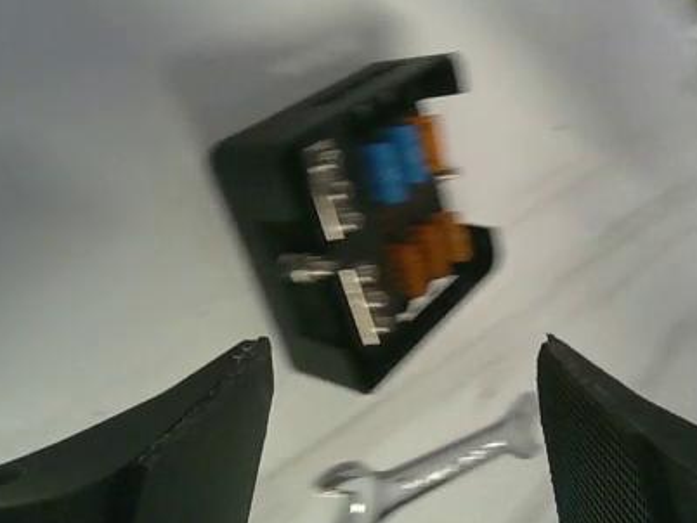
Prompt: Tell me the distance from the viewpoint to the blue fuse at [387, 180].
1. 11.8 centimeters 2. 20.8 centimeters
Response: 2.

Prompt: Estimate the left/right move needed to align the gripper with the open-end wrench at [371, 492]. (Unit: centimeters)
Response: Left 0.6 centimeters.

Prompt: How far forward, along the gripper's axis, is the open-end wrench at [371, 492] from the tips of the jaws?
1. 0.9 centimeters 2. 2.0 centimeters 3. 4.4 centimeters
Response: 2.

